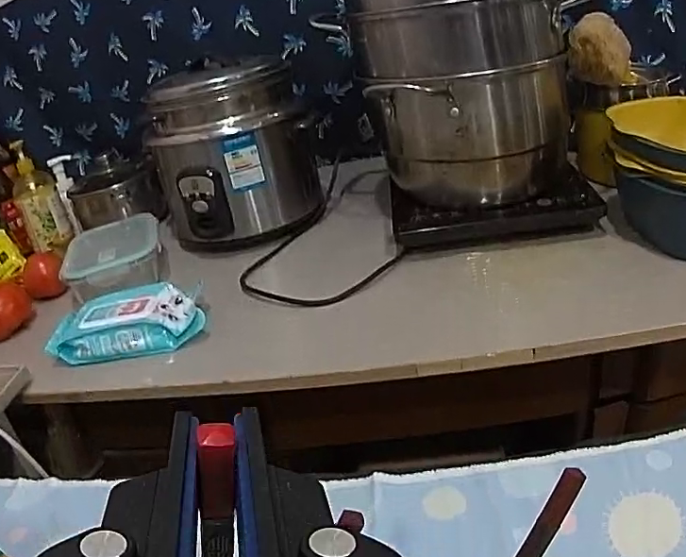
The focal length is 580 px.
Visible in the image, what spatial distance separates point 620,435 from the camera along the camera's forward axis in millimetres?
752

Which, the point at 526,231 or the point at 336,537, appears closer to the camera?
the point at 336,537

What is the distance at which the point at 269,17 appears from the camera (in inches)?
37.66

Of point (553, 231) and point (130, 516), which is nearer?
point (130, 516)

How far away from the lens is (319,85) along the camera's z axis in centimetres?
103.3

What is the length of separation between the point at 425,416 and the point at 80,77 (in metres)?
0.903

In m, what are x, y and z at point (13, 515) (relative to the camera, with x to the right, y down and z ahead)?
(-0.292, 0.221, 0.441)

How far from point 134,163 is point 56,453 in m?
0.569

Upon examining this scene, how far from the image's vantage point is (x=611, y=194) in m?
0.806

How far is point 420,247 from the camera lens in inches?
29.84

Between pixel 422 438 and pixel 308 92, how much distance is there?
651 mm

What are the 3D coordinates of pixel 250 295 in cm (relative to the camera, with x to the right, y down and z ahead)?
(-11.6, 2.2, 72.8)

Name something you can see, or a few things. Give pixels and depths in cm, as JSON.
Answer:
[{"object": "red chopstick", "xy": [216, 483], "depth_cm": 10.5}]

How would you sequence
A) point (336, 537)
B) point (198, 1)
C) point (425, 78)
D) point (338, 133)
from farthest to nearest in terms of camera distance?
1. point (338, 133)
2. point (198, 1)
3. point (425, 78)
4. point (336, 537)

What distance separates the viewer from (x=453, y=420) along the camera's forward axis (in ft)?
2.321

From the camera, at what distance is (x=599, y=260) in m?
0.656

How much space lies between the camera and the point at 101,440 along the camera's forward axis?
2.550 feet

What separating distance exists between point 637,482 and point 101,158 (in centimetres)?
103.8
